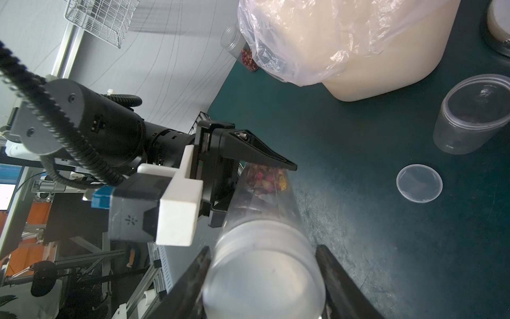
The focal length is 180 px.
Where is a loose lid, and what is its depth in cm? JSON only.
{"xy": [419, 182], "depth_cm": 28.1}
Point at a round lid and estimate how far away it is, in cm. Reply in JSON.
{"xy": [262, 287], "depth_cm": 7.0}
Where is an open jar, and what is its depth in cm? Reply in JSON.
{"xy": [472, 116], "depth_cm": 19.6}
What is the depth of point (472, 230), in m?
0.240
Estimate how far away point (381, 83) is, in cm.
29.7
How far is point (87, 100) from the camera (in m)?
0.139
